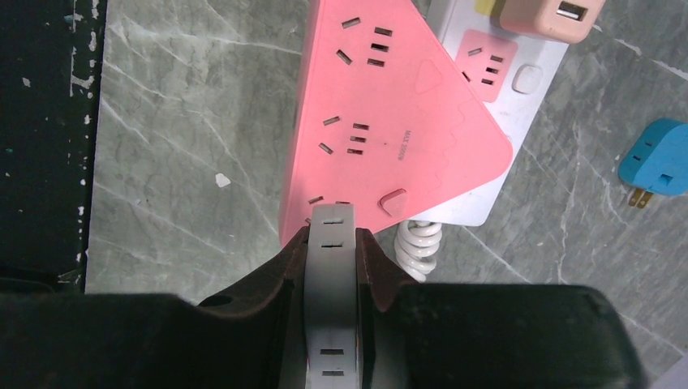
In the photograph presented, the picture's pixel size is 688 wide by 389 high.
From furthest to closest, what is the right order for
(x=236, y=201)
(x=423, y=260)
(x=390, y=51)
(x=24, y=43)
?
(x=423, y=260) → (x=236, y=201) → (x=24, y=43) → (x=390, y=51)

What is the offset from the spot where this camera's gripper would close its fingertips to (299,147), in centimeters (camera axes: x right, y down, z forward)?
(-1.8, -4.0, 1.5)

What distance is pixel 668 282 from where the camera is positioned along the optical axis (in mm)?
386

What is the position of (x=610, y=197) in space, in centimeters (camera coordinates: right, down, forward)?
(22.7, 0.4, 30.5)

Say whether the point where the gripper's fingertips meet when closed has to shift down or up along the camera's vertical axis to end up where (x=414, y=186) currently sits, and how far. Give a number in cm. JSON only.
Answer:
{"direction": "up", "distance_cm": 2.2}

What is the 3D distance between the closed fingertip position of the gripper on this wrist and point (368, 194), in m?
0.041

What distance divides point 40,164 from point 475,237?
0.998 feet

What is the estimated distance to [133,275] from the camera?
25.0 cm

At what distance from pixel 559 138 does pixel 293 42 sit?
0.674 ft

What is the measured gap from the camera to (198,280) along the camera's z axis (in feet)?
0.863

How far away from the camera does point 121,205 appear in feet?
0.733

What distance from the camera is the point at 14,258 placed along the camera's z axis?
0.224 m

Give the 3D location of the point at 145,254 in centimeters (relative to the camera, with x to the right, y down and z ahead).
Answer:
(-14.3, 4.3, 24.3)

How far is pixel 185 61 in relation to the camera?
19.1 cm

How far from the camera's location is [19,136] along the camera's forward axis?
0.191 m

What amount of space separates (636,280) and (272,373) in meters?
0.444

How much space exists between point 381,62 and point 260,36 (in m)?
0.079

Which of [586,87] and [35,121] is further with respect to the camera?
[586,87]

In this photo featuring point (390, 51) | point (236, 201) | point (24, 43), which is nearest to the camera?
point (390, 51)

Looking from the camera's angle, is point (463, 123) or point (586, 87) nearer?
point (463, 123)

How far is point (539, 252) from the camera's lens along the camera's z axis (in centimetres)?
32.1

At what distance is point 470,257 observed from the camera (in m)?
0.307

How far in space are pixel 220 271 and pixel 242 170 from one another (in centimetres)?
8.6

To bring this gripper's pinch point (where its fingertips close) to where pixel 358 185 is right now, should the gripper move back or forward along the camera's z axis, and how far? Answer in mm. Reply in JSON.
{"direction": "forward", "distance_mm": 30}

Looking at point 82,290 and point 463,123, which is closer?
point 463,123

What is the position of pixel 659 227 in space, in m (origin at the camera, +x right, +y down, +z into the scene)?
(0.299, 0.033, 0.337)

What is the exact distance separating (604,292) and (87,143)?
0.478 metres
